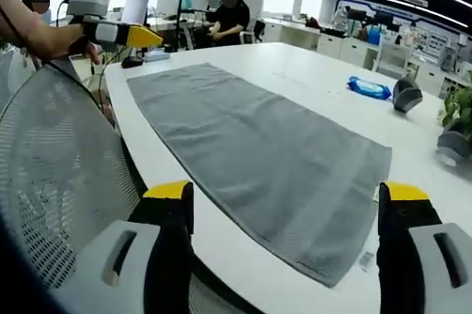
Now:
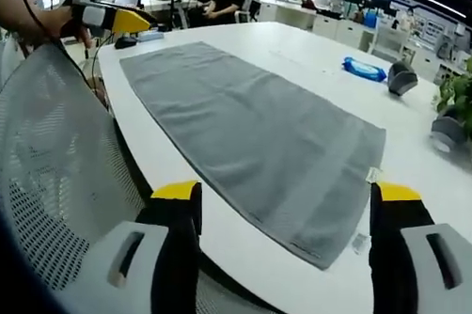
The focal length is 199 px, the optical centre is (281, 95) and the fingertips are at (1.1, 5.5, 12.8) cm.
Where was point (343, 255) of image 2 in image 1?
[350, 273]
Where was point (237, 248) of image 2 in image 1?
[244, 267]
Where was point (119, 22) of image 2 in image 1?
[133, 37]
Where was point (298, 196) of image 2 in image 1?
[305, 216]
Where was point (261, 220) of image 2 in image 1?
[269, 240]
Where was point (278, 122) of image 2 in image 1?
[284, 144]
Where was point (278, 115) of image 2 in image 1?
[284, 136]
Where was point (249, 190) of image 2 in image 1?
[256, 211]
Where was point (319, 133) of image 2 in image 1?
[325, 153]
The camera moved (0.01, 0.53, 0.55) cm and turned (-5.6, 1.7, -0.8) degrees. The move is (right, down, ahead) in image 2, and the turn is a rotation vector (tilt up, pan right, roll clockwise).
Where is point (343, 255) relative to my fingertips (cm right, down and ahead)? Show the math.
Same point in image 1: (350, 273)
Lens distortion: too large to triangulate
Depth ≈ 16.6 cm
Right of the camera ≈ 7.2 cm
Down from the camera ≈ 18.6 cm
Offset = (right, down, depth) − fingertips = (7.2, 18.6, 16.6) − (1.1, 5.5, 12.8) = (6.1, 13.1, 3.8) cm
If I closed now, would that point be between the fingertips? no
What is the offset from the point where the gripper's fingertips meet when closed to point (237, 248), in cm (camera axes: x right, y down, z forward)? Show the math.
Same point in image 1: (244, 267)
Lens distortion: too large to triangulate
Depth ≈ 16.1 cm
Right of the camera ≈ -4.7 cm
Down from the camera ≈ 16.3 cm
Offset = (right, down, depth) − fingertips = (-4.7, 16.3, 16.1) − (1.1, 5.5, 12.8) = (-5.8, 10.8, 3.3) cm
If I closed now, would that point be between the fingertips? no
